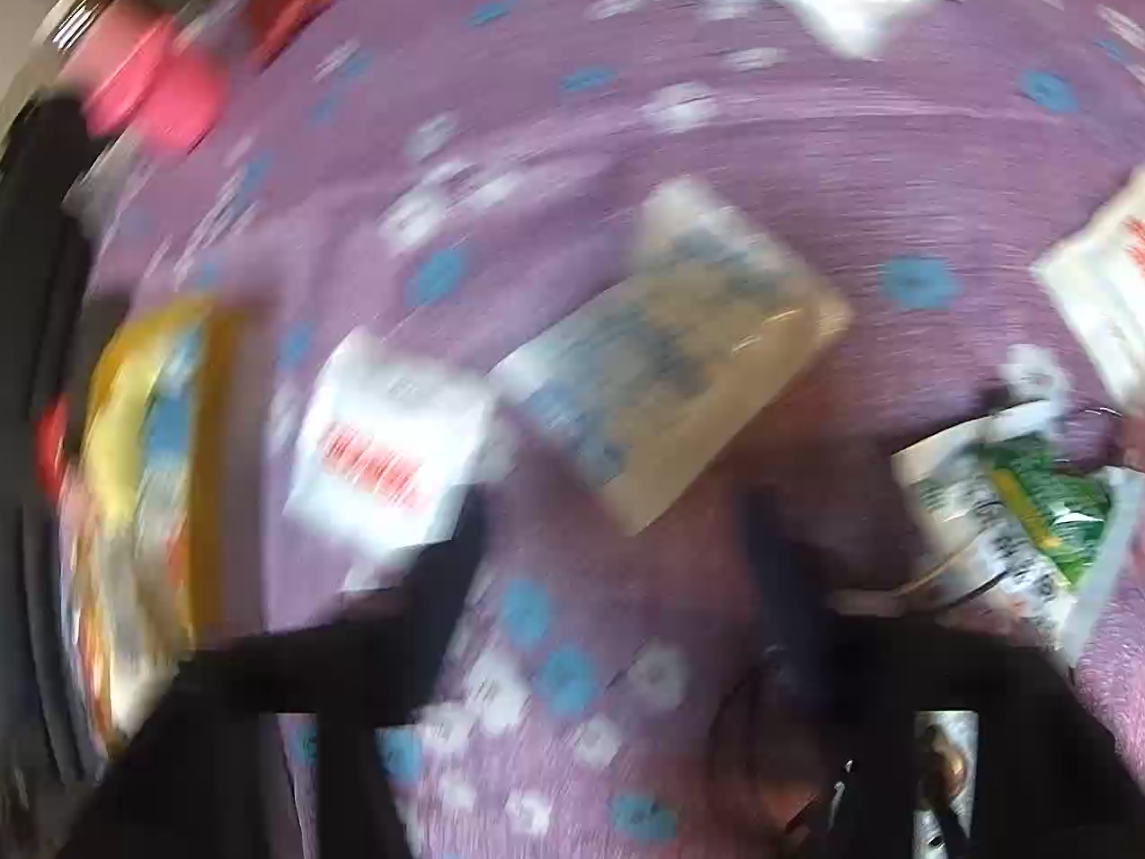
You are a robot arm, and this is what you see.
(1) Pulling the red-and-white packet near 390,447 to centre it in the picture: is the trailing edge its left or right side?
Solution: left
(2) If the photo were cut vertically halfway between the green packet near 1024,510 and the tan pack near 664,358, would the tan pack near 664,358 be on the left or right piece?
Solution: left
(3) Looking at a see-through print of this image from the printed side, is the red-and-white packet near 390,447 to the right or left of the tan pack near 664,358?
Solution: left
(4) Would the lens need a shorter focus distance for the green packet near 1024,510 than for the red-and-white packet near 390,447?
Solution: yes
